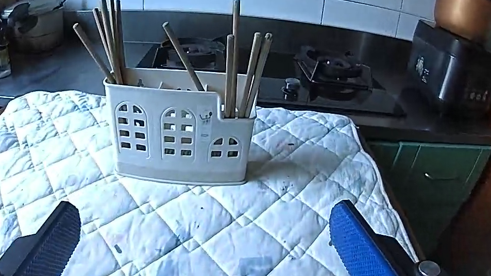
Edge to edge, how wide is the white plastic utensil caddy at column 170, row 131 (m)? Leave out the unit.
0.188
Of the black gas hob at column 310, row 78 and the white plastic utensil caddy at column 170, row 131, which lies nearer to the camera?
white plastic utensil caddy
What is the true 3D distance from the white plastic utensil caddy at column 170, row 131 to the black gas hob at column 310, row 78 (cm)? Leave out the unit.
58.3
